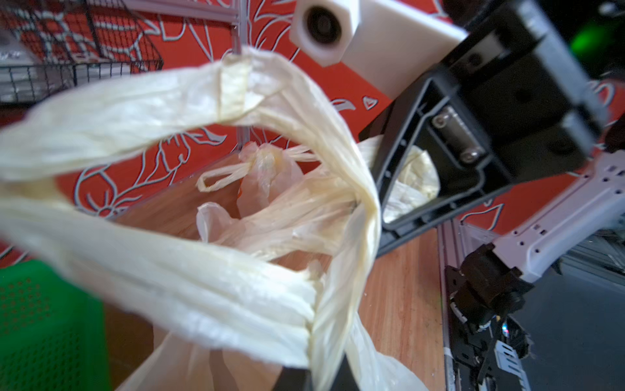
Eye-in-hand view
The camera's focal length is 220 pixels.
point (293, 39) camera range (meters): 0.13
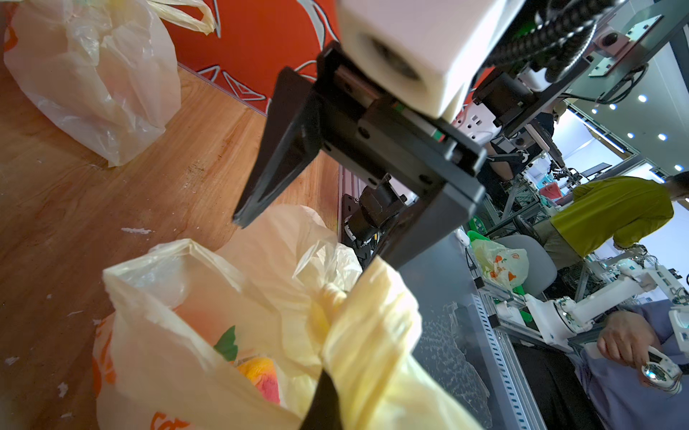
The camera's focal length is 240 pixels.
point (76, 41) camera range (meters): 0.26
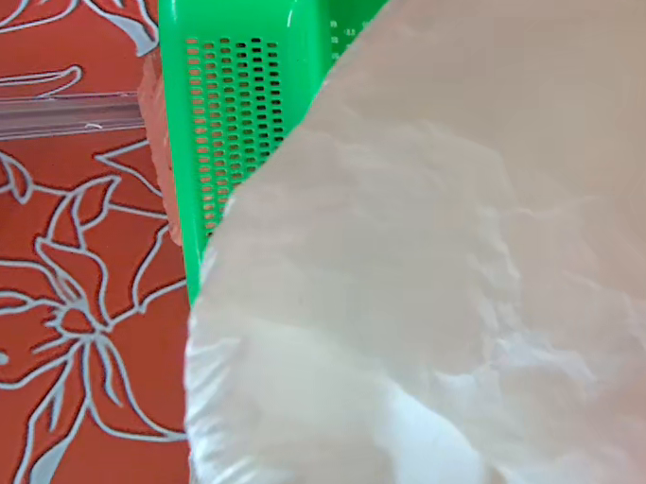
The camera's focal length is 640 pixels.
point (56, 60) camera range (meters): 0.80
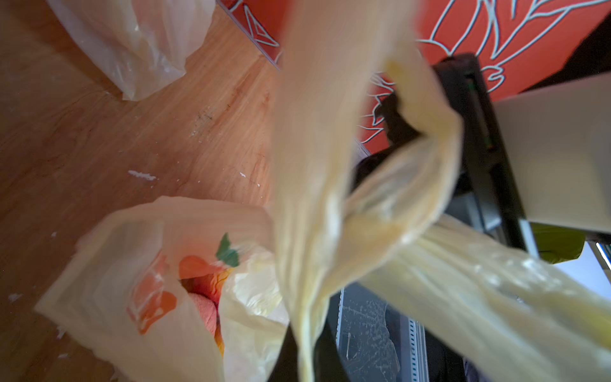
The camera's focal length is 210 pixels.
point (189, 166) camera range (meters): 0.31
